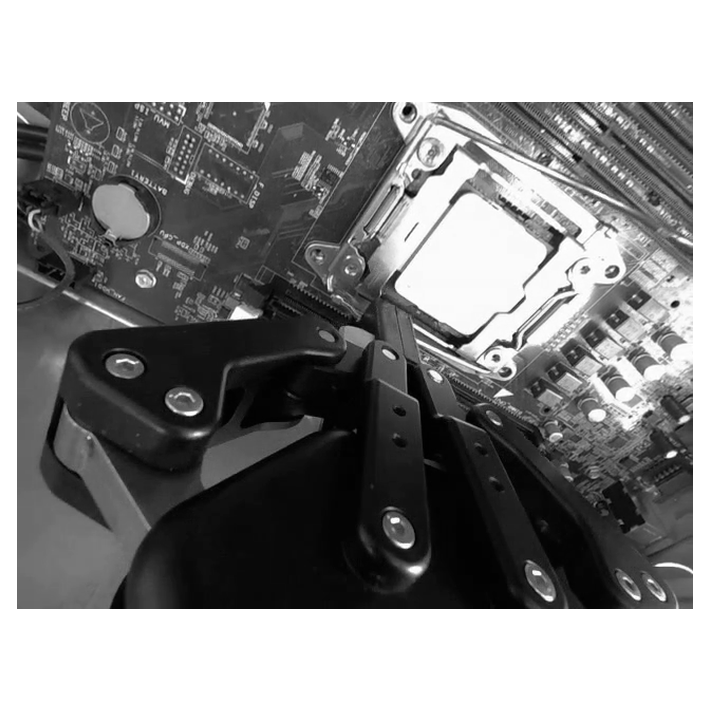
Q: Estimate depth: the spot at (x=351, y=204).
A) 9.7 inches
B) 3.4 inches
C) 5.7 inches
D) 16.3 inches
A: C)
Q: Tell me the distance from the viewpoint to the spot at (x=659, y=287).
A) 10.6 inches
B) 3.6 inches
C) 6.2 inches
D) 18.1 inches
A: C)
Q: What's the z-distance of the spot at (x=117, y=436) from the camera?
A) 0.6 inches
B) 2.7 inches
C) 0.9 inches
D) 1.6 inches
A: B)
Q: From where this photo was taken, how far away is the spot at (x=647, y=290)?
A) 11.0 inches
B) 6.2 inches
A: B)
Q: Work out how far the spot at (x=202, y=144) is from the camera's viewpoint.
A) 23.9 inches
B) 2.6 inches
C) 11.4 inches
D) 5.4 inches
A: D)
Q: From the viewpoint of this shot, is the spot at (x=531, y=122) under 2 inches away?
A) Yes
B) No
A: B)
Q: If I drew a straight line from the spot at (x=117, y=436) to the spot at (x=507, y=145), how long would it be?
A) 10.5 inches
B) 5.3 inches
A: B)
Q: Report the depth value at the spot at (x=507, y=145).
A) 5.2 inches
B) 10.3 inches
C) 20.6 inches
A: A)
